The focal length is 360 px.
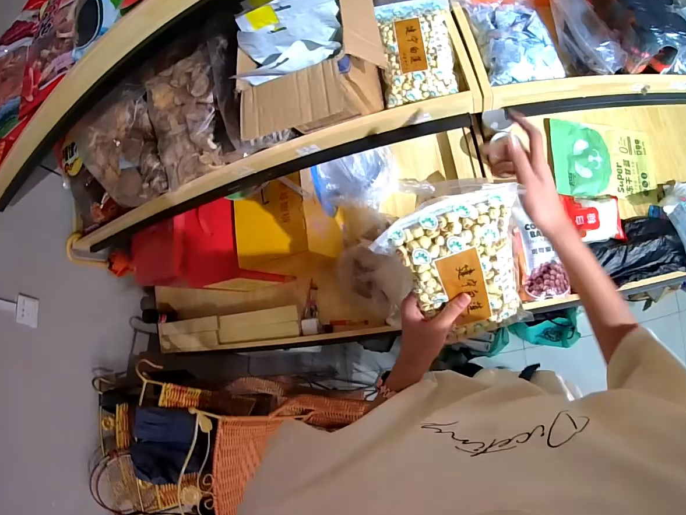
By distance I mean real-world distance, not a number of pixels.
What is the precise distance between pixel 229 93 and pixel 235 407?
0.951 meters

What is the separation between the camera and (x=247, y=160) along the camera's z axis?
67.5cm

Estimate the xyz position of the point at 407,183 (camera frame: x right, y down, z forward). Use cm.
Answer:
(16.9, -19.8, 92.8)

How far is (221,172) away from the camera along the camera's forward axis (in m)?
0.696

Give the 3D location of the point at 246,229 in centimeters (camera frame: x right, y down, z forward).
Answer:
(-22.8, -6.7, 82.0)

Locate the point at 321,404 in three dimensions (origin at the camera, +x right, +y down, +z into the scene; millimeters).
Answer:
(-62, 392, 901)

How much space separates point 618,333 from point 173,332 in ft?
4.136

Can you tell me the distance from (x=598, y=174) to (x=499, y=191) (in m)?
0.694

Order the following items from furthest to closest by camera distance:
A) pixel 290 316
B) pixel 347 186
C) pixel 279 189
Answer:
pixel 290 316 → pixel 347 186 → pixel 279 189

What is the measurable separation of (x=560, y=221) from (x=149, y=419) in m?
1.023

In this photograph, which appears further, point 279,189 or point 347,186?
point 347,186

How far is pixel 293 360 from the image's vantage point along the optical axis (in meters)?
1.656

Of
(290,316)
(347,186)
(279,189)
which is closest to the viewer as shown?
(279,189)

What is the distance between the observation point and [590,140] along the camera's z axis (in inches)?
30.79

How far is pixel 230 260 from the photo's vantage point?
851 mm

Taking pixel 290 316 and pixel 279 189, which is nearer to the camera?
pixel 279 189

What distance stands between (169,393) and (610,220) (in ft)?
4.205

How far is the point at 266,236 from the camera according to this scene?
30.81 inches

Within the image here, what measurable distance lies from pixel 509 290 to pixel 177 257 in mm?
823

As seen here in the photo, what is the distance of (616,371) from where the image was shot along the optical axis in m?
0.318

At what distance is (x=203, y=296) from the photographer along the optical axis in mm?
1189

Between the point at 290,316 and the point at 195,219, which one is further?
the point at 290,316

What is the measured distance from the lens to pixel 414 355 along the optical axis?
0.410m
